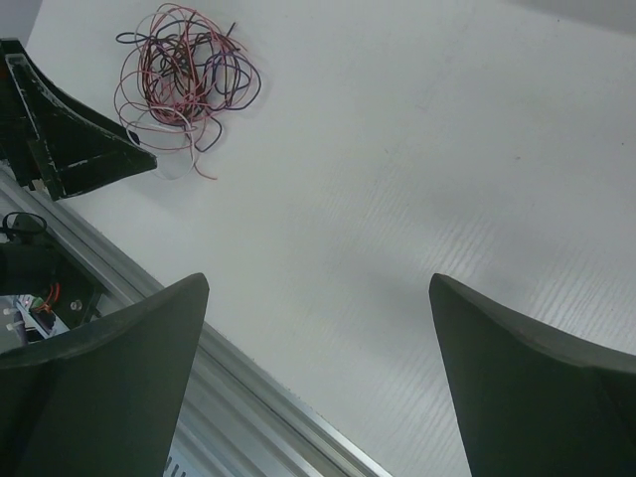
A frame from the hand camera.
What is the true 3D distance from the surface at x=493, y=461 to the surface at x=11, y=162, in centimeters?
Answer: 33.8 centimeters.
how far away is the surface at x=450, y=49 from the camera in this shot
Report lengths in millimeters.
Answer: 309 millimeters.
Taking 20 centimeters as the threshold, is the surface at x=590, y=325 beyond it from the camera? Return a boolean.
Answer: True
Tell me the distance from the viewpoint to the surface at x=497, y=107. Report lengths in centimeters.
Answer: 29.1 centimeters.
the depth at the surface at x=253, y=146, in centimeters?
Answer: 38.2 centimeters.
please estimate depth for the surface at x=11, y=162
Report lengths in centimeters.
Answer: 27.5 centimeters.
